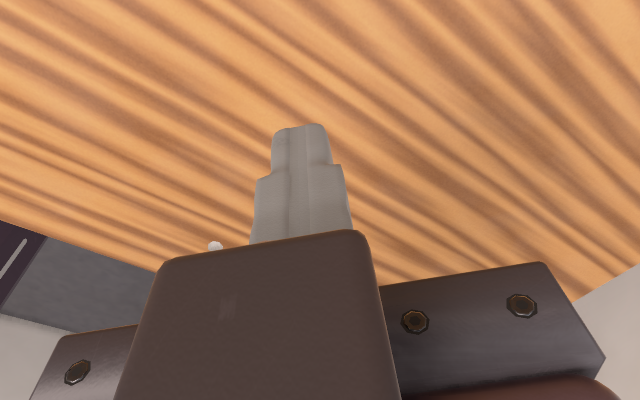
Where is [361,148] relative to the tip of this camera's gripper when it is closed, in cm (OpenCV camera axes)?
(3.9, -2.3, 15.7)

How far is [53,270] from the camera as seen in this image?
146.3 centimetres

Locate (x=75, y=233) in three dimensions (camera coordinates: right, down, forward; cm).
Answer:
(-21.9, 3.0, 35.6)

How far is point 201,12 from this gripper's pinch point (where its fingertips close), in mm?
147

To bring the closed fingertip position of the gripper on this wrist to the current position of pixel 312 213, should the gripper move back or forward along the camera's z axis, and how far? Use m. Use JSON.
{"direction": "back", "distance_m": 0.049}

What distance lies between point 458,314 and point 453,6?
0.782 ft

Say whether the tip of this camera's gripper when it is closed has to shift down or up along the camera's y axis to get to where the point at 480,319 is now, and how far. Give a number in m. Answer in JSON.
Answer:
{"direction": "down", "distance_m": 0.037}

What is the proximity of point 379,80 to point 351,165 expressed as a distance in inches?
2.89

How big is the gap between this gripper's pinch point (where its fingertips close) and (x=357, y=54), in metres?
0.14

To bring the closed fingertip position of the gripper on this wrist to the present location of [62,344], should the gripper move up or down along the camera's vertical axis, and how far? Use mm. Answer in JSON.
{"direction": "down", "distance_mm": 45}

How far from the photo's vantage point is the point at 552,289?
6.7 cm

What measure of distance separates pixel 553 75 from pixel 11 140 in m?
0.40

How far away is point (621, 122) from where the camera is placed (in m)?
0.31

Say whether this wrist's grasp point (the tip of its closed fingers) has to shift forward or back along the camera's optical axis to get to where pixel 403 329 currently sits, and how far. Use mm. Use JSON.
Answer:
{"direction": "back", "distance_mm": 90}

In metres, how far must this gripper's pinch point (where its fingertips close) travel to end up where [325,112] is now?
0.14

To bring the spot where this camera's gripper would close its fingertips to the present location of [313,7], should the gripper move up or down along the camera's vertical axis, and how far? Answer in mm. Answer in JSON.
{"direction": "up", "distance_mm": 102}

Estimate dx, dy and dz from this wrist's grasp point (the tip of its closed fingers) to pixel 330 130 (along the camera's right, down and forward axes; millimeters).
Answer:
(14, -35, 145)

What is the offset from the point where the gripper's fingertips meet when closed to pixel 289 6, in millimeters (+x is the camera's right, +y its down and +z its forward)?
(-13, -102, 88)

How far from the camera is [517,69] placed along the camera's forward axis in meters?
0.28

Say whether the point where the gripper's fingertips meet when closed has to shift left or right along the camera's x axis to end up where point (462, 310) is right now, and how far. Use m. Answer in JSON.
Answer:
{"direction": "right", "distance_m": 0.030}
